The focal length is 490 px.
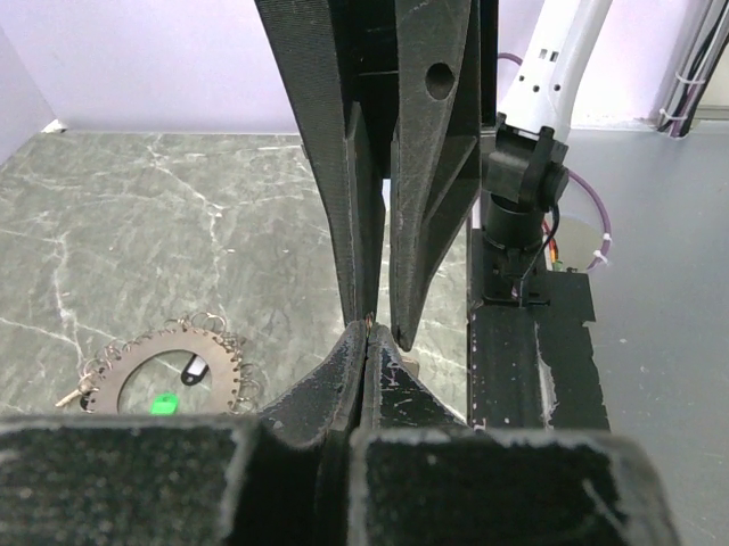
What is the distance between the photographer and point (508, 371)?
1.473ft

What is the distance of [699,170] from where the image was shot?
2.074ft

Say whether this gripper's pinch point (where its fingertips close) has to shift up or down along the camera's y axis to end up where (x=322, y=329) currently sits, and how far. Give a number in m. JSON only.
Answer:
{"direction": "down", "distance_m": 0.039}

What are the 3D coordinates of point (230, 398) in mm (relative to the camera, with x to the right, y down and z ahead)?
(-121, 115, 453)

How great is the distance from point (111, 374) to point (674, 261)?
0.599 meters

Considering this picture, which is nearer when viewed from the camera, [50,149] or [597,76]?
[597,76]

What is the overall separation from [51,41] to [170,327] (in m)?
0.558

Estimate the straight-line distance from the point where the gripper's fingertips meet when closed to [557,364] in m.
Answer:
0.353

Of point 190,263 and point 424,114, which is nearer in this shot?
point 424,114

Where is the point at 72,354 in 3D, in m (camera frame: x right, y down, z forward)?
(-0.294, 0.082, 0.509)

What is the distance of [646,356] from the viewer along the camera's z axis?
444 millimetres

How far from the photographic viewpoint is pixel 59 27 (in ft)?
2.486

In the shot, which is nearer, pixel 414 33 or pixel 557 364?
pixel 414 33

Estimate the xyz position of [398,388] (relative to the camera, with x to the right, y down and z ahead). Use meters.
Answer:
(0.007, 0.022, 0.093)

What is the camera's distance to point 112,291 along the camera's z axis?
22.33 inches

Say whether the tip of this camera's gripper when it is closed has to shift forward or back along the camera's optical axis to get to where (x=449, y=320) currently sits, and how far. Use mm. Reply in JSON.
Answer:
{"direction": "forward", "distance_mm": 349}

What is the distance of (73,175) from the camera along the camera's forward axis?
738 mm

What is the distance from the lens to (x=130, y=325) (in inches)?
20.85

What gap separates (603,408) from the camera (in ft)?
1.353

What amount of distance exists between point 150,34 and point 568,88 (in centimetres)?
62.2

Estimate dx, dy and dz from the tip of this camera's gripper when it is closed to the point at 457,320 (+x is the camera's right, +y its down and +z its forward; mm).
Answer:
(93, 30, 348)

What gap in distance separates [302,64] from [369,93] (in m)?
0.028

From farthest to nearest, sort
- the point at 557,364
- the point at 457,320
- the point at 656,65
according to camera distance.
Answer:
1. the point at 656,65
2. the point at 457,320
3. the point at 557,364

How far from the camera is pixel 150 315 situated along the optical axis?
1.762ft

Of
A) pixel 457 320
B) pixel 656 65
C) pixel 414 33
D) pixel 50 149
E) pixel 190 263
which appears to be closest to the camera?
pixel 414 33

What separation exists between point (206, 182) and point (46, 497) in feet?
2.324

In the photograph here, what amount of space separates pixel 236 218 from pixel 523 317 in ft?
1.225
